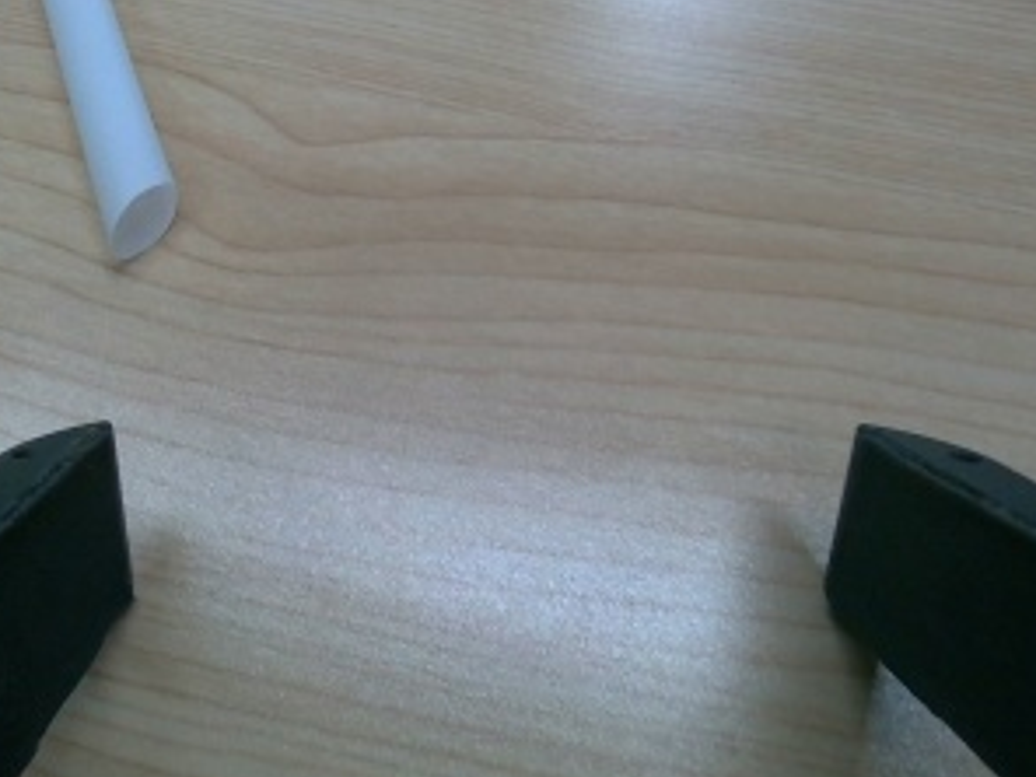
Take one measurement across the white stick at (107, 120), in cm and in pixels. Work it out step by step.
Physical size: about 1.2 cm
Endpoints: (80, 128), (147, 110)
Apparent size = sqrt((147 - 80)^2 + (128 - 110)^2) = 69 px
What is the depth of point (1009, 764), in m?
0.065
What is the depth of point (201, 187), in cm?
12.9
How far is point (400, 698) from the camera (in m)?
0.092
